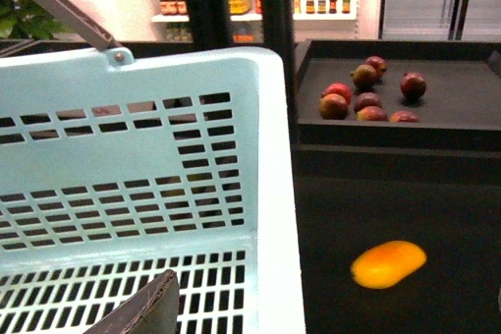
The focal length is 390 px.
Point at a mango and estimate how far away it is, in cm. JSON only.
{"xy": [389, 262], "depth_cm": 53.2}
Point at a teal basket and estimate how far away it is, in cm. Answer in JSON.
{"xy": [140, 155], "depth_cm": 34.1}
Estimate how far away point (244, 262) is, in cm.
38.6
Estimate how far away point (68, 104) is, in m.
0.309
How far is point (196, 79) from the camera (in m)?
0.304
